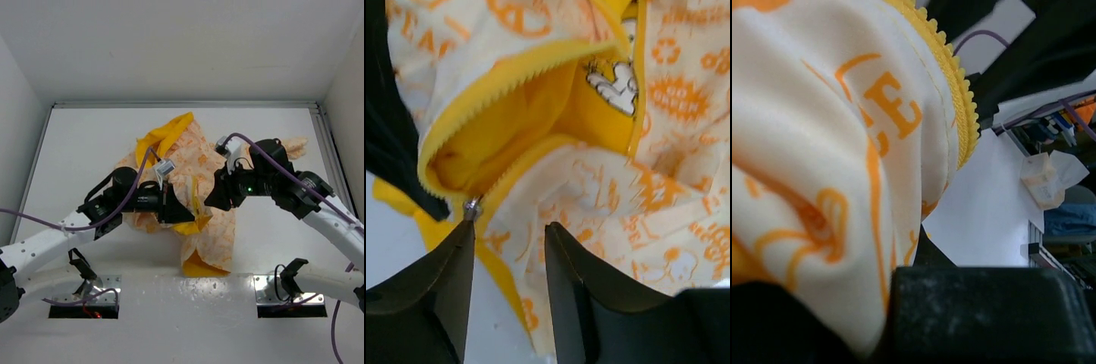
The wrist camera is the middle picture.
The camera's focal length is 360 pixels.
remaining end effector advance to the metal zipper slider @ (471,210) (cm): 2.8
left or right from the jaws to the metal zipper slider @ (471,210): left
